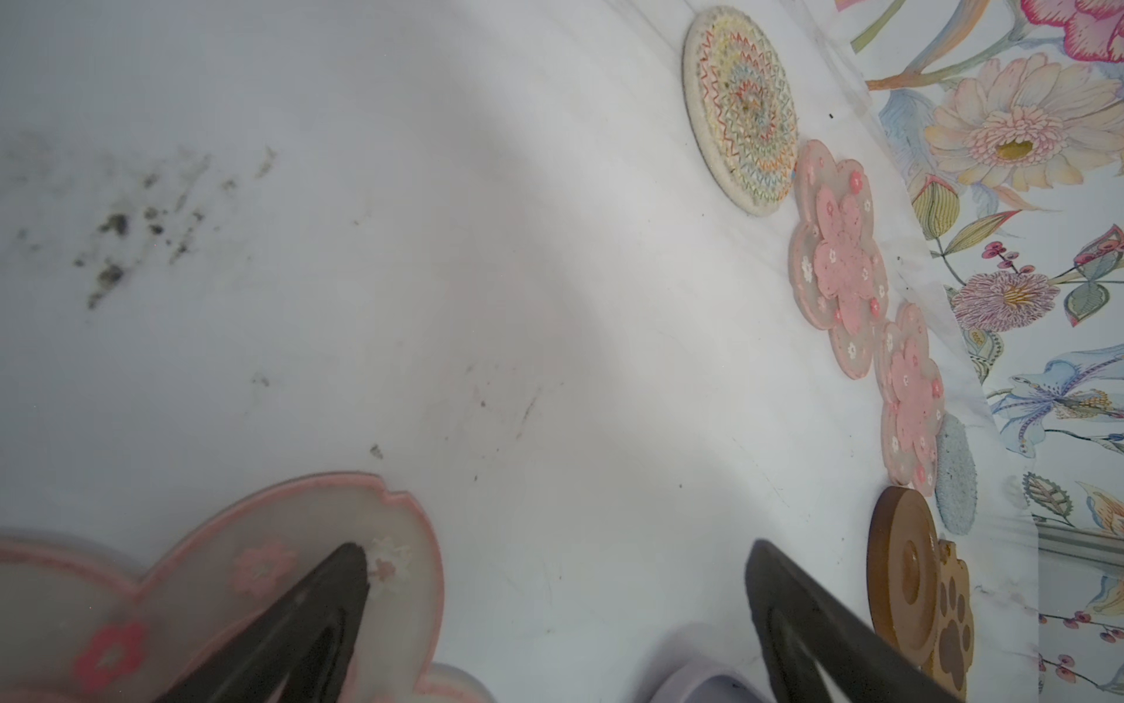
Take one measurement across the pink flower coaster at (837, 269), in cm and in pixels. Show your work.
True size: about 15.3 cm
Edges: (812, 140), (857, 378)
Size in pixels = sqrt((857 - 812)^2 + (378 - 140)^2) = 242 px
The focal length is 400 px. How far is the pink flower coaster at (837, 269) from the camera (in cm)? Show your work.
Depth = focal length * true size / size in pixels = 400 * 15.3 / 242 = 25.3 cm
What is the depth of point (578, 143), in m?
0.15
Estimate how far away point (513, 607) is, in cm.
12.2
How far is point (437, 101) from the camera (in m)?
0.12
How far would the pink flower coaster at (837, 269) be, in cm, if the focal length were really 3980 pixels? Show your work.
Depth = focal length * true size / size in pixels = 3980 * 15.3 / 242 = 251.6 cm
